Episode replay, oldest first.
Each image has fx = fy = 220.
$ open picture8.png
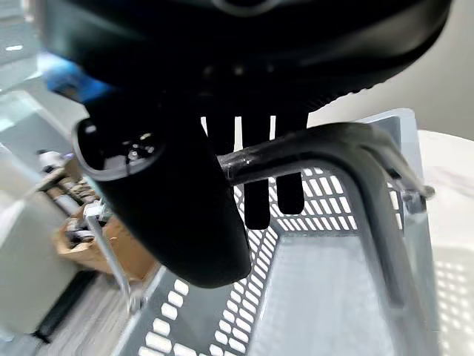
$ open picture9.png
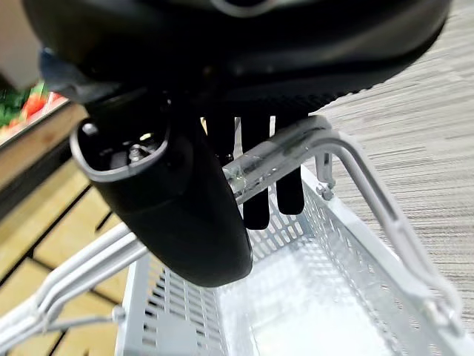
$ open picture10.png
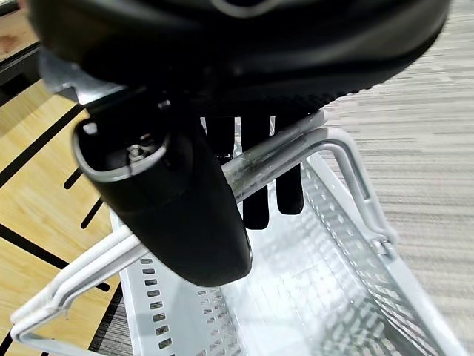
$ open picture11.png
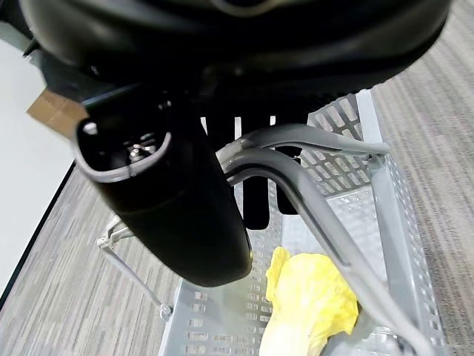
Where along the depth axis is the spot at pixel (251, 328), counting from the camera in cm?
about 31.1 cm

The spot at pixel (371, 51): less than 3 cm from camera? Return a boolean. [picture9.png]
false

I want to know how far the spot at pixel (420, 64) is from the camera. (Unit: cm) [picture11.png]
about 71.7 cm

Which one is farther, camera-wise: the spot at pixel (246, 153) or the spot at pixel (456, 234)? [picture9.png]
the spot at pixel (456, 234)

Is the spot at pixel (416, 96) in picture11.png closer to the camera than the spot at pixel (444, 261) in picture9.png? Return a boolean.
false

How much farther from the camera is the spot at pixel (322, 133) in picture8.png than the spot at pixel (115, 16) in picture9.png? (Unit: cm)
2.9 cm

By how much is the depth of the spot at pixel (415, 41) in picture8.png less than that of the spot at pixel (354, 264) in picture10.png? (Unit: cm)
20.9 cm

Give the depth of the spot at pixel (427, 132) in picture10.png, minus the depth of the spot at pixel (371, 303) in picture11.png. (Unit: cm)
68.4 cm

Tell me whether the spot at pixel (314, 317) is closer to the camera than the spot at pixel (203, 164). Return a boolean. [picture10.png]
false

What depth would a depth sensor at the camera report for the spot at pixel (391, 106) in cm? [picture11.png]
about 71.0 cm

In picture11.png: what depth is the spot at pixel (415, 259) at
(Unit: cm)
about 17.2 cm

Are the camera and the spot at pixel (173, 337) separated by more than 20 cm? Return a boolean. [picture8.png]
true

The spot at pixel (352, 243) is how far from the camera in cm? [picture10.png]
about 21.3 cm

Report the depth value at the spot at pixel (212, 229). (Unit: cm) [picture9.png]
about 7.3 cm

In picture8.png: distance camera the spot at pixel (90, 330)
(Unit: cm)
about 139.1 cm

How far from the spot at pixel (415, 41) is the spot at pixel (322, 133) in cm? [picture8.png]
about 3.1 cm

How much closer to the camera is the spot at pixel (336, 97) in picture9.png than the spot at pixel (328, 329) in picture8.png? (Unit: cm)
24.4 cm

